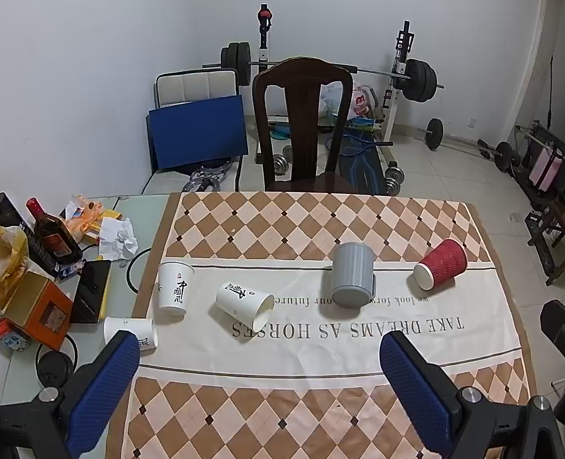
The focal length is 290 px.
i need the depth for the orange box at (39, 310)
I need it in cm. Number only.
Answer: 37.7
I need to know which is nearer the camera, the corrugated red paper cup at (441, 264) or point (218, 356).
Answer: point (218, 356)
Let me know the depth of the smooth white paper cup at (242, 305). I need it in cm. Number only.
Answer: 46.7
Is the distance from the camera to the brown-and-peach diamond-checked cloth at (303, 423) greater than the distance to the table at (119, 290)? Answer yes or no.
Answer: No.
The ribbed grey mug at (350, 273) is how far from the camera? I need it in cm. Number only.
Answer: 50.1
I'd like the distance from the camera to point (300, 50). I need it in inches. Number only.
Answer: 74.2
